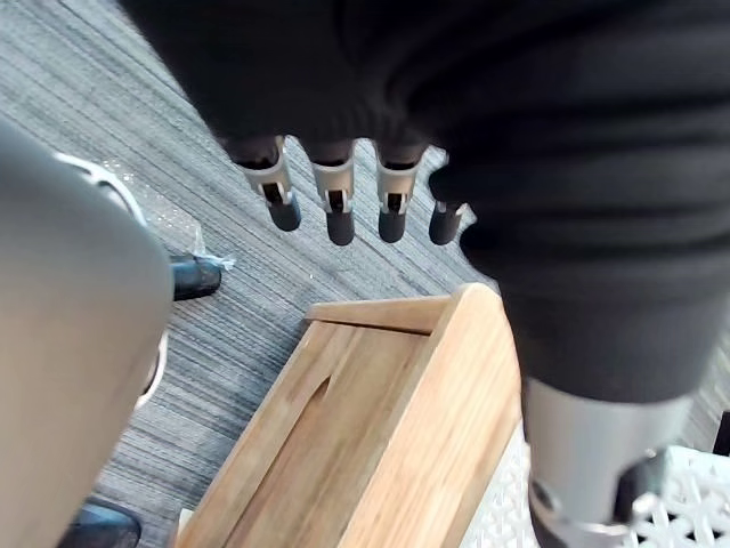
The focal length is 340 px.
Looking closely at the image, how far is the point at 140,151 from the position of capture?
0.468m

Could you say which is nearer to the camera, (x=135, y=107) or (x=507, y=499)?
(x=507, y=499)

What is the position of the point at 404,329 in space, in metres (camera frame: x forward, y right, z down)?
(0.286, 0.025, 0.037)

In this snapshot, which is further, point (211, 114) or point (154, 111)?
point (154, 111)

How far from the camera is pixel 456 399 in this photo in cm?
21.7

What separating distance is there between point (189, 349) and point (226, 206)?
0.215 m

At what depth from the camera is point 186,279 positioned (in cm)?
47.9

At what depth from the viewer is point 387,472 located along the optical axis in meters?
0.201

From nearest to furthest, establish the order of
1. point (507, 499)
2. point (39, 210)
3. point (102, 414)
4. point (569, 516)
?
point (569, 516) < point (39, 210) < point (102, 414) < point (507, 499)

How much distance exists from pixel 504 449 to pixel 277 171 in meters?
0.220

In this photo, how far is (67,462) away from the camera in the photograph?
0.114 metres

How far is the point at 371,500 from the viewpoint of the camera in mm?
199

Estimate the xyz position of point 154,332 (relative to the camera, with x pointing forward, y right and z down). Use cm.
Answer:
(14.1, -9.0, 2.0)

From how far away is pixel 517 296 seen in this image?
6.3 cm

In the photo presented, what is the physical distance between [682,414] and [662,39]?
6.1cm

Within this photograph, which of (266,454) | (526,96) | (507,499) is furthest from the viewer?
(266,454)

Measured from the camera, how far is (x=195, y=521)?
0.466 m

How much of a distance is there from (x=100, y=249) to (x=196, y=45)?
7.8 centimetres

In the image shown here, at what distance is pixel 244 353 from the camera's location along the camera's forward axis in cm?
52.0

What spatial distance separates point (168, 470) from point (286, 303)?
28.0 cm

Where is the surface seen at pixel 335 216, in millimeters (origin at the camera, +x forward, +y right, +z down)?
(178, -20, -36)

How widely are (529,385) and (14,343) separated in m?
0.127

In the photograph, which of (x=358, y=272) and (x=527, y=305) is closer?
(x=527, y=305)
